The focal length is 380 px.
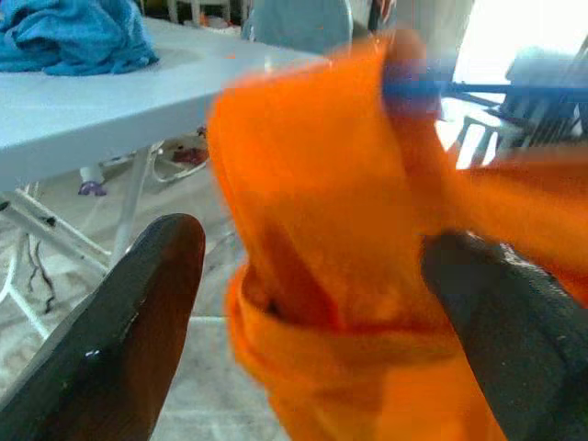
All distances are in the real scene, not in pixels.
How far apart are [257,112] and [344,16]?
3.899 ft

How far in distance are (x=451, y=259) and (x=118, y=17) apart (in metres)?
0.57

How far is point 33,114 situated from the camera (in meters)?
0.40

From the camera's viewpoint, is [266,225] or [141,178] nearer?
[266,225]

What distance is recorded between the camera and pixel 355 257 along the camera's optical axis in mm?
108

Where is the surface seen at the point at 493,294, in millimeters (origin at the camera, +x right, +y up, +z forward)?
(39, -15, 74)

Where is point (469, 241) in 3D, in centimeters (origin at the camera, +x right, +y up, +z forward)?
(4.0, -0.5, 8.7)

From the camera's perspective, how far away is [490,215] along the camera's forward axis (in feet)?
0.33

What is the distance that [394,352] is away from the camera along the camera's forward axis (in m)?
0.12

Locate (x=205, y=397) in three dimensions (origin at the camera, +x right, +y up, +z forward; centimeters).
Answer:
(-22.1, -42.7, 88.4)

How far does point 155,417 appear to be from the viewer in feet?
0.24

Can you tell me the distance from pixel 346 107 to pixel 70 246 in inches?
27.79

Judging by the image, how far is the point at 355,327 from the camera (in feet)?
0.39

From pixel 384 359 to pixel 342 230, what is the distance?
0.05 metres

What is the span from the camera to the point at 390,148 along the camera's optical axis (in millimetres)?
91

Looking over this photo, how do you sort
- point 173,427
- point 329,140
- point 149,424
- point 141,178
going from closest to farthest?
1. point 149,424
2. point 329,140
3. point 141,178
4. point 173,427

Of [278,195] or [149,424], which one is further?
[278,195]

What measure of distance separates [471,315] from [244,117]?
74mm

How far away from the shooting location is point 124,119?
408 millimetres

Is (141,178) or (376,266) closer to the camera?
(376,266)

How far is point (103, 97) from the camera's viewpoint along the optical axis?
0.45 meters

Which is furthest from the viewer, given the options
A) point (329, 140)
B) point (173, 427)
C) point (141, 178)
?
point (173, 427)
